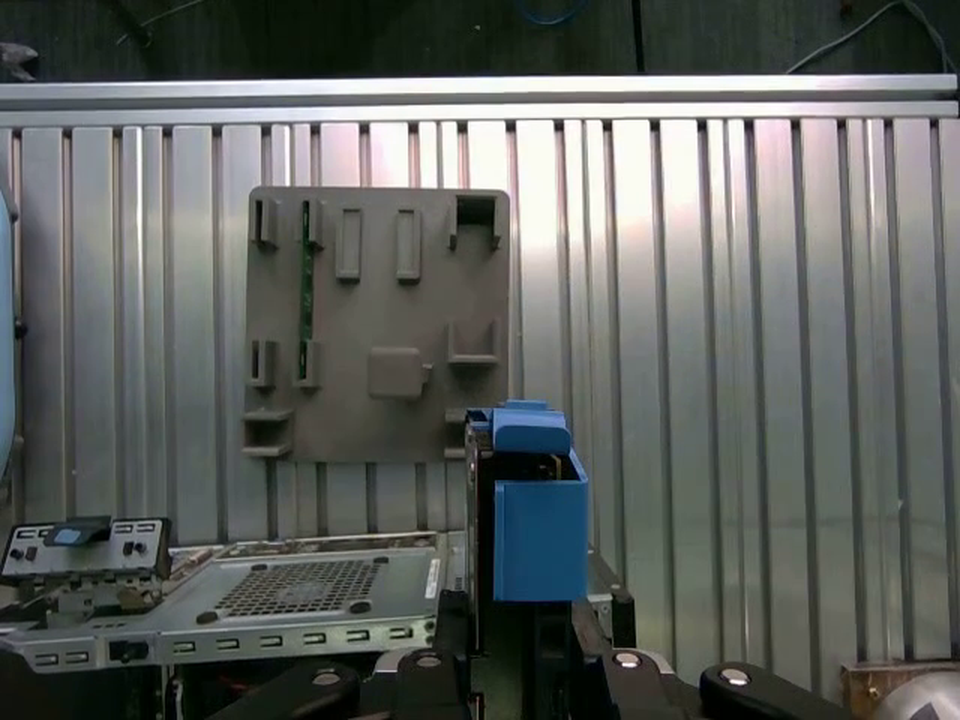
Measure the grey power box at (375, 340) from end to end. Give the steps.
True size ≈ 21.4 cm
Edge pixels: (374, 460), (378, 189)
Apparent size = √((378 − 374)² + (460 − 189)²) = 271 px
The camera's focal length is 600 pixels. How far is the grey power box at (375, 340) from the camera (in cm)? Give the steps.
Distance = focal length × true size / apparent size = 600 × 21.4 / 271 = 47.4 cm
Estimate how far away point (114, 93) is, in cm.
47.0
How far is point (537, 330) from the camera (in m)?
0.480
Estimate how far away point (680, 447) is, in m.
0.482
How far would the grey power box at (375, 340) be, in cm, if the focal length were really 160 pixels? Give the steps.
Distance = focal length × true size / apparent size = 160 × 21.4 / 271 = 12.6 cm
